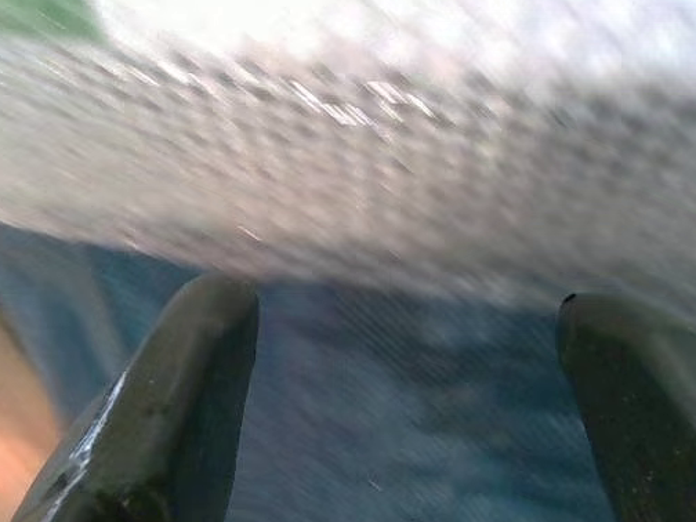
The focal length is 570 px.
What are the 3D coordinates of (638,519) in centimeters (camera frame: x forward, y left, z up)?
(7.4, -3.8, -3.4)

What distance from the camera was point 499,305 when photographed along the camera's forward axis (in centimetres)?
14.3

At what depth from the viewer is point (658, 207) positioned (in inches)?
4.30

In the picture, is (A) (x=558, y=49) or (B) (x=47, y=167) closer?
(A) (x=558, y=49)

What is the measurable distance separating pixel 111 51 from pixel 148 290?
0.303 ft

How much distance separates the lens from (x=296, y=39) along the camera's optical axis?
4.01 inches

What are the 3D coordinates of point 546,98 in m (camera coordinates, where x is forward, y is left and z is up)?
(0.098, -0.035, 0.029)

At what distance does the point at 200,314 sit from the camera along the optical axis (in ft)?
0.258

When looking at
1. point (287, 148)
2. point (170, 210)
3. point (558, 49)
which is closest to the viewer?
point (558, 49)

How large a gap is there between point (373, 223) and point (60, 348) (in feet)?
0.585

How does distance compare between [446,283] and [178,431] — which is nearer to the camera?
[178,431]

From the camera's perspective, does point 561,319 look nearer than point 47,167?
Yes

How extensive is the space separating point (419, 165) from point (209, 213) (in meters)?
0.059

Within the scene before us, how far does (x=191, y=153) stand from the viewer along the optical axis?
0.429 ft

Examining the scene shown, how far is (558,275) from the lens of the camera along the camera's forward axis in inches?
5.09

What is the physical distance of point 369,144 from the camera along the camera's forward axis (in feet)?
0.376

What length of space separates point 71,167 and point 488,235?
0.108 m

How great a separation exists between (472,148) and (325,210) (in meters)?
0.039

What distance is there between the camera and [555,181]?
0.110 m

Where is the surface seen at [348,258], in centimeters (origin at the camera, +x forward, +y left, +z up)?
(14.3, 0.0, 0.1)

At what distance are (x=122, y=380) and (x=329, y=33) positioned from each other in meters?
0.068

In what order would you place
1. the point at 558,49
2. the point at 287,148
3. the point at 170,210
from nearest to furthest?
the point at 558,49, the point at 287,148, the point at 170,210

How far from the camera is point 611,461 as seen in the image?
8.1cm
